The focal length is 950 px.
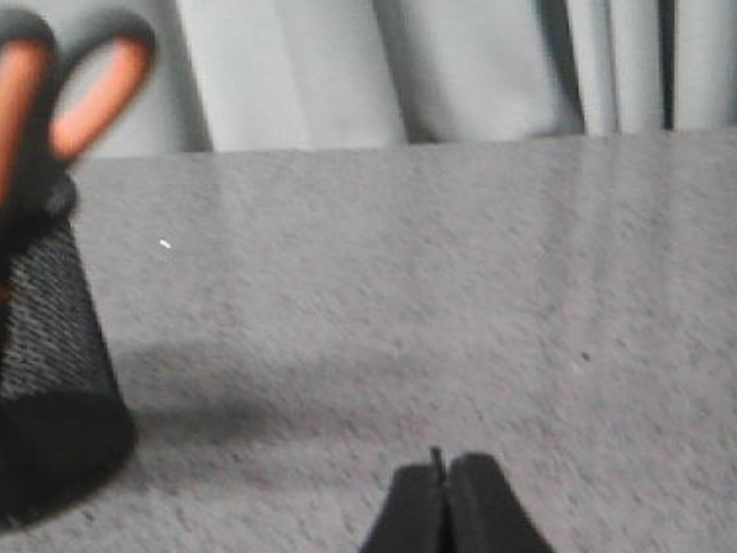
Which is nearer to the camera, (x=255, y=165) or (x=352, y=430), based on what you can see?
(x=352, y=430)

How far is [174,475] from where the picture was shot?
331 mm

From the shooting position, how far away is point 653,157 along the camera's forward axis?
1.740 ft

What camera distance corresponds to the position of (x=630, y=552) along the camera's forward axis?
269 millimetres

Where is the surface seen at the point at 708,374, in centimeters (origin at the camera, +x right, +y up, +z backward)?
(12.4, -3.6, -34.0)

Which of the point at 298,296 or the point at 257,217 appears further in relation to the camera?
the point at 257,217

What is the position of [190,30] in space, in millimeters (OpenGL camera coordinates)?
(-109, 153, -607)

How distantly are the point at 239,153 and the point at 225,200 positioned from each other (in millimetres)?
78

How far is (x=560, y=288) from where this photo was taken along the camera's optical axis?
413 millimetres

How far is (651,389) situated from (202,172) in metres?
0.343

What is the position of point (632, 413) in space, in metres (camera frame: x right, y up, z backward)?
(0.092, -0.048, -0.326)

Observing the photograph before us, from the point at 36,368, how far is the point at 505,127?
395 millimetres

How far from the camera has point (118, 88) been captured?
0.900ft

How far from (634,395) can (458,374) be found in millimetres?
67

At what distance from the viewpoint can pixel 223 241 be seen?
50.3 centimetres

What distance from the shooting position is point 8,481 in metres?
0.311

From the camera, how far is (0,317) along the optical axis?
28.9cm

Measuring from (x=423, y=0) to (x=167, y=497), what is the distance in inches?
14.96

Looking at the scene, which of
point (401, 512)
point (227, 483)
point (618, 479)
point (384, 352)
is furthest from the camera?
point (384, 352)

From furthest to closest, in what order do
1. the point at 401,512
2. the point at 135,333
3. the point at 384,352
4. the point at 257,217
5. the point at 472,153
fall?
1. the point at 472,153
2. the point at 257,217
3. the point at 135,333
4. the point at 384,352
5. the point at 401,512

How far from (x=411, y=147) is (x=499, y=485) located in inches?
19.72

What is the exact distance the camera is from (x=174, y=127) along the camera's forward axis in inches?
25.53

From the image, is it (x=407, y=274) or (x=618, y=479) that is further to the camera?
(x=407, y=274)
